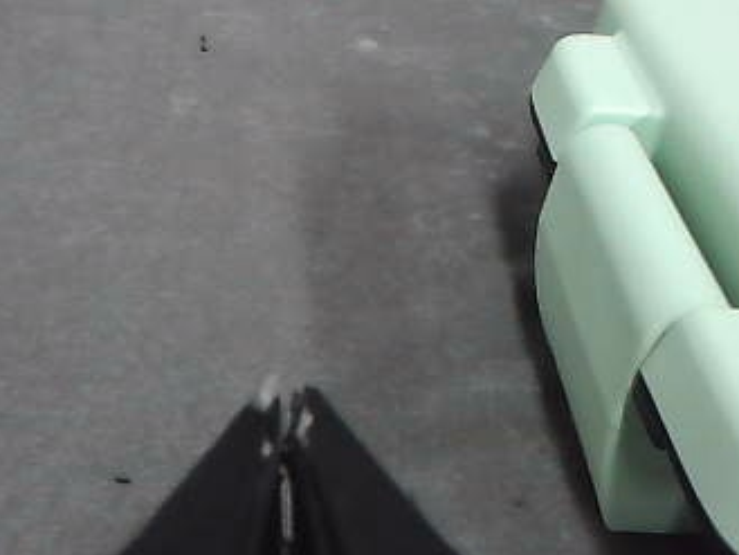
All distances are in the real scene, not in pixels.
point (686, 205)–point (147, 140) distance: 20.4 centimetres.
distance from camera to point (641, 255): 23.7 centimetres.
distance between point (320, 419) and point (560, 378): 20.5 centimetres.
est. distance point (569, 268) to point (194, 23): 25.6 centimetres.
